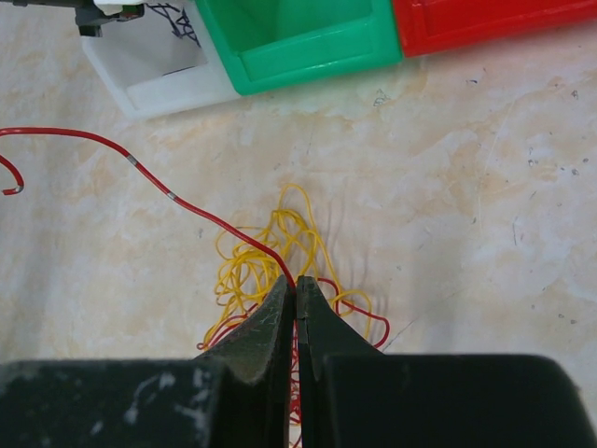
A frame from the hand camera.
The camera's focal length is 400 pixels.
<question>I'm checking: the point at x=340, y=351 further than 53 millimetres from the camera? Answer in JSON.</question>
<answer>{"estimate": true}</answer>
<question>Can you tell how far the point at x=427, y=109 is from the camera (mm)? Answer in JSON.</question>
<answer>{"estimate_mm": 249}</answer>
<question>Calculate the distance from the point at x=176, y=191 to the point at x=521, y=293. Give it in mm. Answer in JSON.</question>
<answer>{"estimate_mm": 273}</answer>
